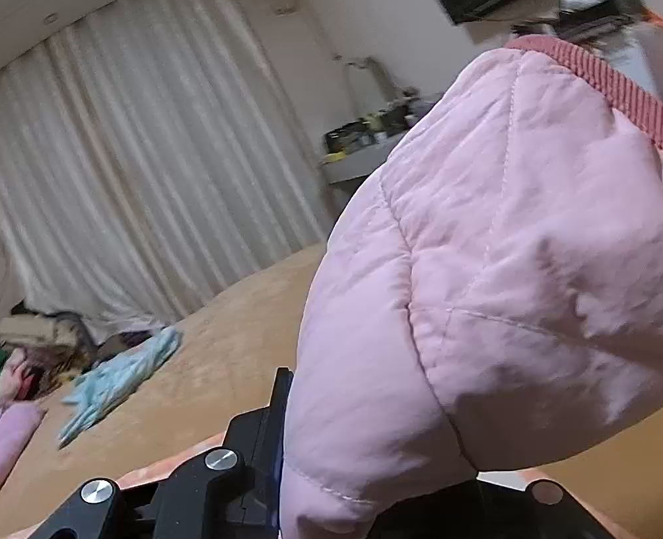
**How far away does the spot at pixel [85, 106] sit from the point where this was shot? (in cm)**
224.6

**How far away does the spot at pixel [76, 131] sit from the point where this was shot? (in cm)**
224.7

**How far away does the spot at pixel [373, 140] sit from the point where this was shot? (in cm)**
264.8

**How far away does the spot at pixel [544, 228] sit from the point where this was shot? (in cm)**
5.5

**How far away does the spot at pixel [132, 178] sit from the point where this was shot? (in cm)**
243.7

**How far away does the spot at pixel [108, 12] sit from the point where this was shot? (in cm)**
217.6

